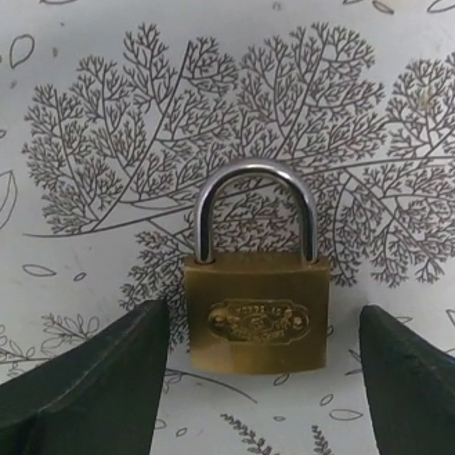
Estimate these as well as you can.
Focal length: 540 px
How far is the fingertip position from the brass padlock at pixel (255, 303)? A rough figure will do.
1 cm
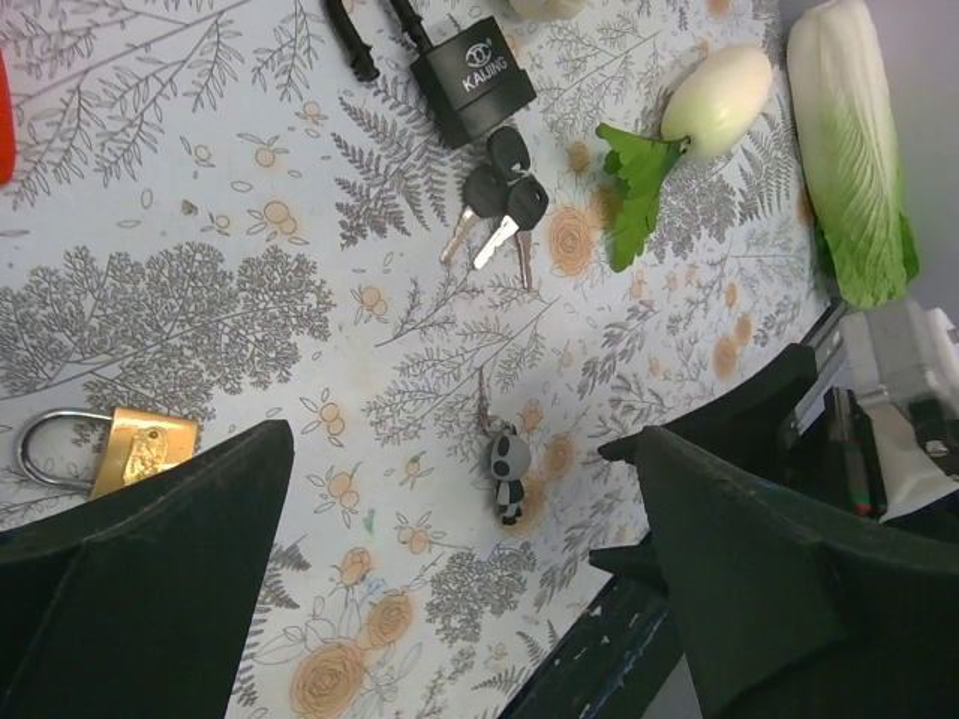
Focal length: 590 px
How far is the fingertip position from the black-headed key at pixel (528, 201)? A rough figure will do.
22 cm
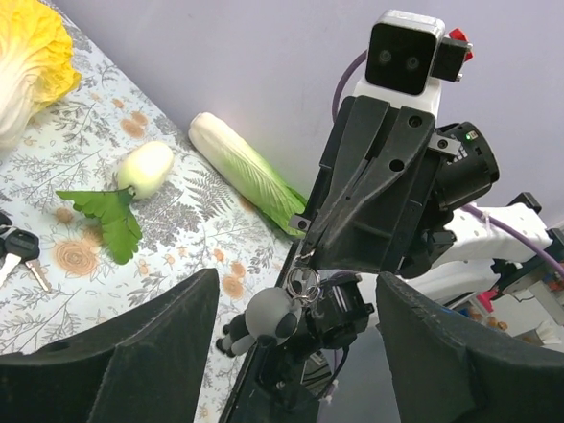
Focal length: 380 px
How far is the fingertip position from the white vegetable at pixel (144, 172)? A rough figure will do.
41 cm
